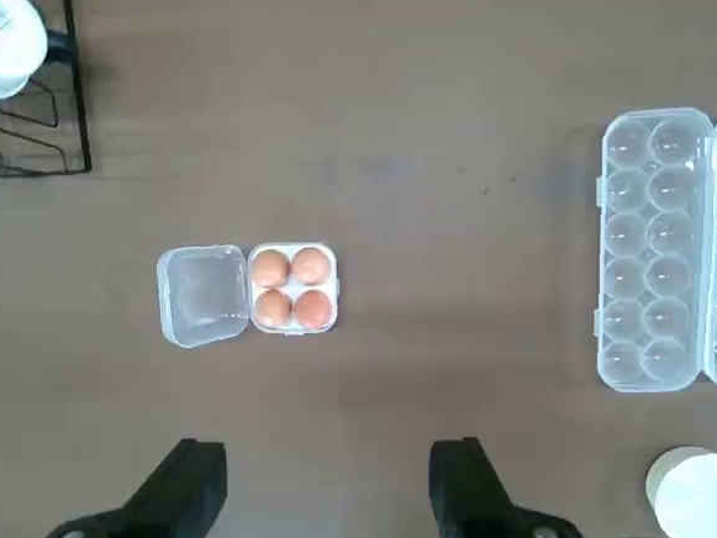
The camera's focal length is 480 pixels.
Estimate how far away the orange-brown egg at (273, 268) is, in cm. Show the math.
Actual span ≈ 3.9 cm
Edge pixels: (252, 268), (288, 268)
Span in the image = 288 - 252 = 36 px
Depth = focal length · actual span / span in the image = 480 · 3.9 / 36 = 52.0 cm
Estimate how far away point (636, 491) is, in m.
0.586
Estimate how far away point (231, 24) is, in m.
0.537
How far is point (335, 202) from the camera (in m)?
0.560
